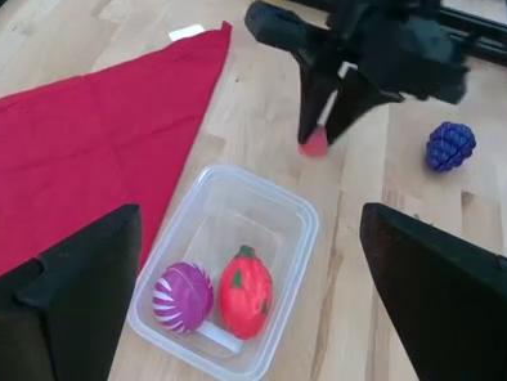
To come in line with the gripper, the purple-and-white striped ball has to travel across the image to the right.
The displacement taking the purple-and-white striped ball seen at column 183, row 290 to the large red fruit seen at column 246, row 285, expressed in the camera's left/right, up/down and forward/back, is 5 centimeters to the right, 0 centimeters up and 1 centimeter forward.
